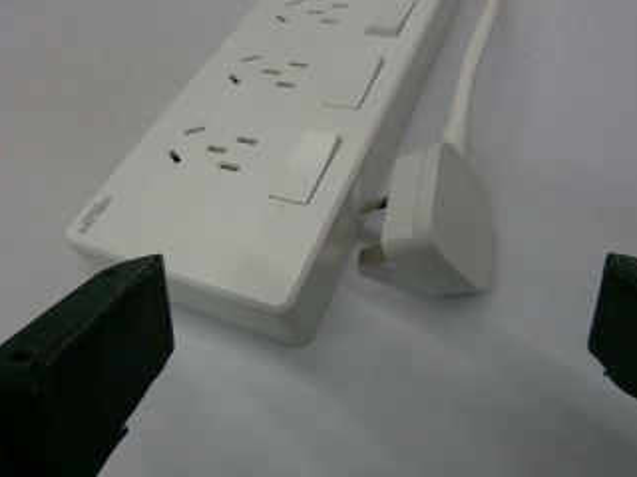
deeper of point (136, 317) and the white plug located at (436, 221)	The white plug located at (436, 221)
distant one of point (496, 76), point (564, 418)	Point (496, 76)
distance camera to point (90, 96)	0.238m
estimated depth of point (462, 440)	0.109m
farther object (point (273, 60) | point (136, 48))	Point (136, 48)
